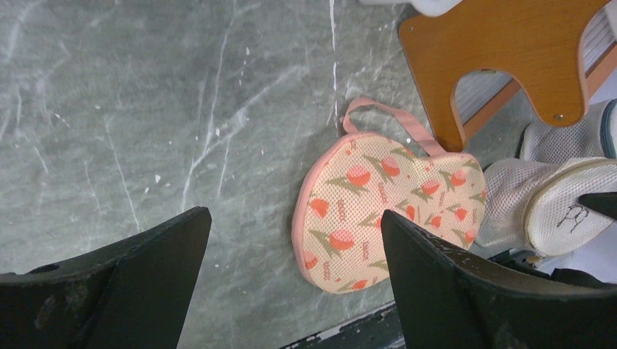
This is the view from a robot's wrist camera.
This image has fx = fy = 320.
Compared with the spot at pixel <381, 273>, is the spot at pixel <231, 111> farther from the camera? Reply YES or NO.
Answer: NO
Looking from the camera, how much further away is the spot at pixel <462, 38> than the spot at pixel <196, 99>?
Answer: The spot at pixel <462, 38> sits 5.1 centimetres further back.
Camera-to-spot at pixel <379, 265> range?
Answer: The camera is 35.1 centimetres from the spot at pixel <379, 265>.
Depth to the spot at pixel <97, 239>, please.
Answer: The depth is 25.5 centimetres.
